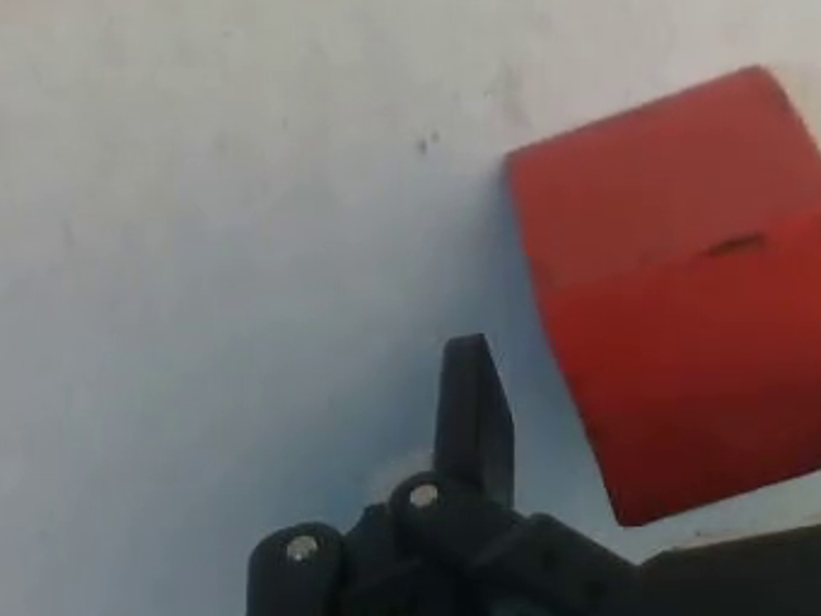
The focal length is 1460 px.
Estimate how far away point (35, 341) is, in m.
0.265
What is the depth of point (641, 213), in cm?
22.6
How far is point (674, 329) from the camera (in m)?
0.220
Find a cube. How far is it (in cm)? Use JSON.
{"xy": [699, 293], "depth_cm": 21.7}
